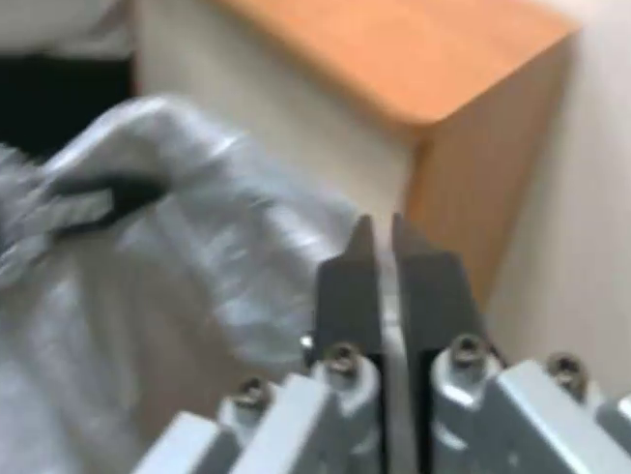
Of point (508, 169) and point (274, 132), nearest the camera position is point (274, 132).
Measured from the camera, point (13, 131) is 55.1 cm away.
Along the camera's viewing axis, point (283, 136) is 40.2 cm out.
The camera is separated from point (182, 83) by 48.9 cm.
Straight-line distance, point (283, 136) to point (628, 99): 38.9 cm.
